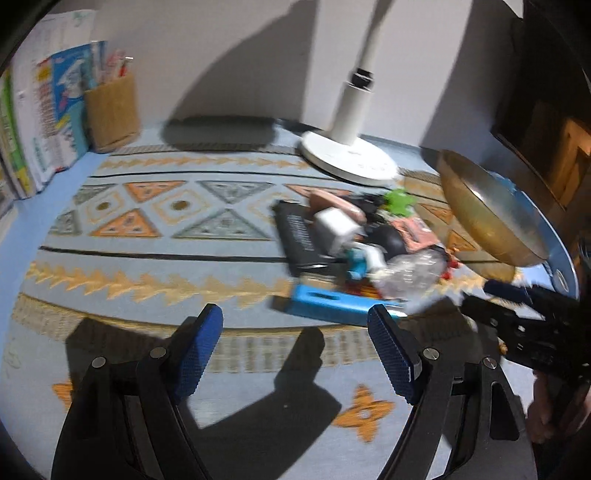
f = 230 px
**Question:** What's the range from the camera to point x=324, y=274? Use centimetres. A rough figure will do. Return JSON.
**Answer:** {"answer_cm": 17}

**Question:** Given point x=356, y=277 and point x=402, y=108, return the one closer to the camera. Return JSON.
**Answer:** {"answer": "point x=356, y=277"}

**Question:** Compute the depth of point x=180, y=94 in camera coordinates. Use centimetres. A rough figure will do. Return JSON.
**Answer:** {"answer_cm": 30}

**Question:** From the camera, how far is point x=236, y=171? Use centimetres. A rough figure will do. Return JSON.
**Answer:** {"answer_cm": 26}

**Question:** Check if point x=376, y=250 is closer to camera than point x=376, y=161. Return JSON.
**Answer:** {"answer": true}

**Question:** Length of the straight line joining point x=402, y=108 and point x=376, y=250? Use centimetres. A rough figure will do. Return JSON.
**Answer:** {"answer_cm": 37}

